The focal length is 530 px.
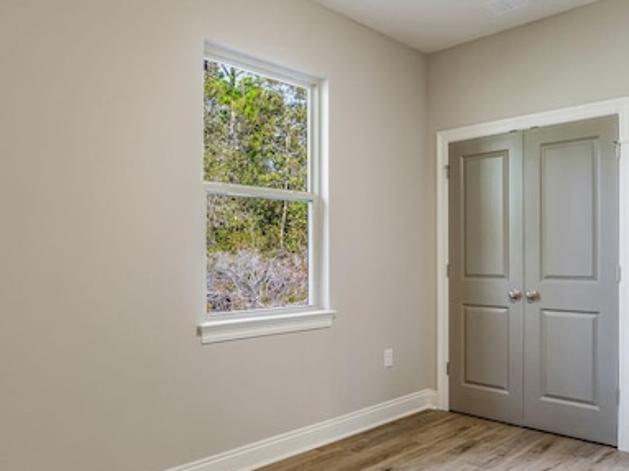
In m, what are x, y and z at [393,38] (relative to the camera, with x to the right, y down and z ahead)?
(0.59, -1.43, 3.94)

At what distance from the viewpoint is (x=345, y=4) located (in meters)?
3.43

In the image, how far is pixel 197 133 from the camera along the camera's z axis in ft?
9.36

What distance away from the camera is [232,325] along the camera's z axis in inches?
115

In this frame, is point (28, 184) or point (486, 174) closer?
point (28, 184)

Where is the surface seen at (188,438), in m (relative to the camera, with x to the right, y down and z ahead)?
(-0.64, 1.04, 2.73)

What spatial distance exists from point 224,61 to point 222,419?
6.44 feet

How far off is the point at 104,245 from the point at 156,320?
1.44 feet

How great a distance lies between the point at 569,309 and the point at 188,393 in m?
2.38

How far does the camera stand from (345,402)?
3496 millimetres

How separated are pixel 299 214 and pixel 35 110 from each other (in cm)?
153

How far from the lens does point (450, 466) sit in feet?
9.49

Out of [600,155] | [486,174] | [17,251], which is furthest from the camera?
[486,174]

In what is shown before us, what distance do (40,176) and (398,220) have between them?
2375mm

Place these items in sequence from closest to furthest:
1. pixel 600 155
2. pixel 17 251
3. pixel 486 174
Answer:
pixel 17 251 → pixel 600 155 → pixel 486 174

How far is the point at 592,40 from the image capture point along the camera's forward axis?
327 centimetres

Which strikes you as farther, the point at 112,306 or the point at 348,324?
the point at 348,324

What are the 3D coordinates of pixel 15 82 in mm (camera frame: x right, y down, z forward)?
(-1193, -610, 2295)

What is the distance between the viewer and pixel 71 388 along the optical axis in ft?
7.78

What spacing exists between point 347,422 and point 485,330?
120 cm

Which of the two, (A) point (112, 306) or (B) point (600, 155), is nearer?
(A) point (112, 306)

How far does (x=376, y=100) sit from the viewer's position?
3814 millimetres

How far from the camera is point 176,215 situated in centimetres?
275
